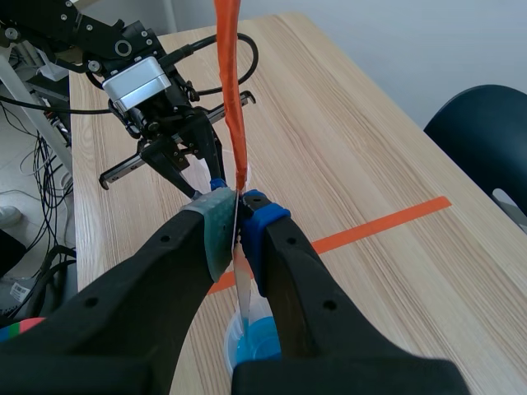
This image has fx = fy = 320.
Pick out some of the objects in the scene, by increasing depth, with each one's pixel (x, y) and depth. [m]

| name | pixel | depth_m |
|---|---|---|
| clear plastic cup | [263, 342] | 0.342 |
| orange tape strip | [226, 281] | 0.418 |
| dark blue chair | [482, 129] | 0.554 |

